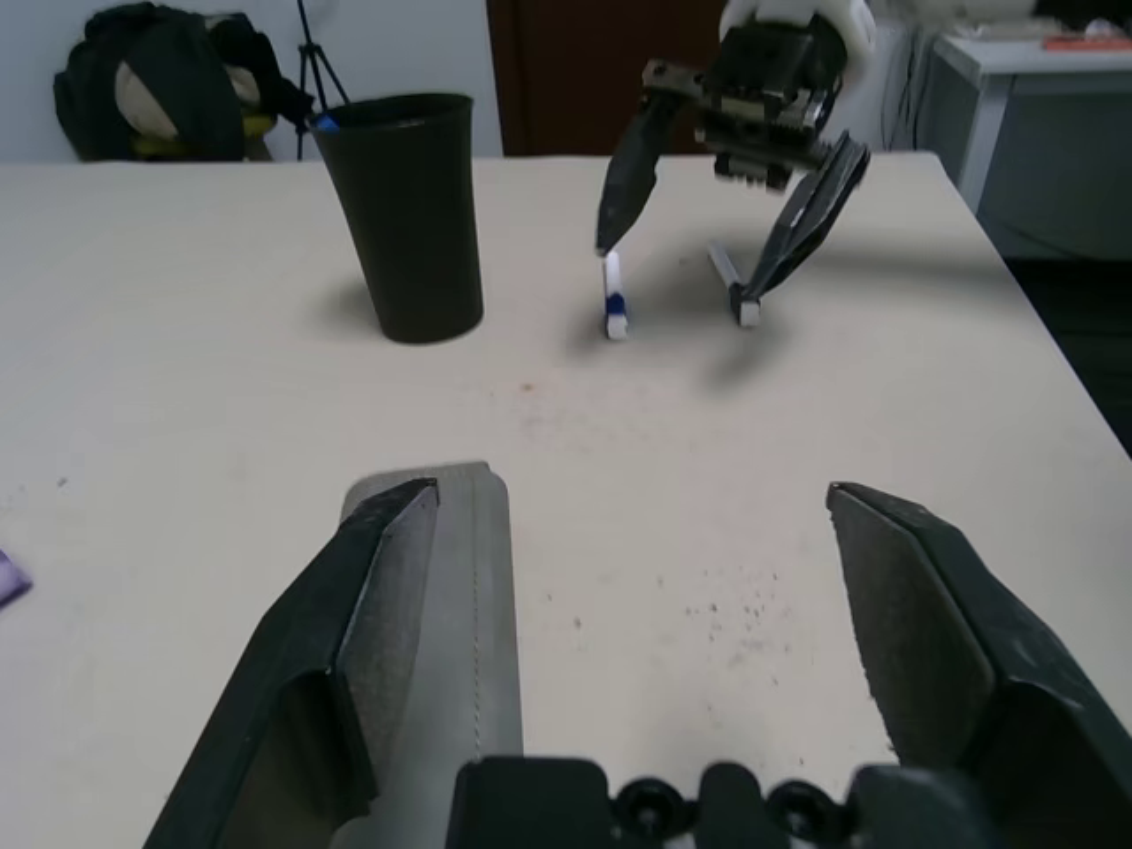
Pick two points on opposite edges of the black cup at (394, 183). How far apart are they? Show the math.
Real span ≈ 13.0 cm
Edges: (390, 97), (404, 341)
Span in pixels = sqrt((404 - 390)^2 + (341 - 97)^2) = 244 px
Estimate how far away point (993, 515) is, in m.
0.243
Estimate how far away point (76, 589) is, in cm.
24.8
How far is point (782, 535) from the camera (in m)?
0.244
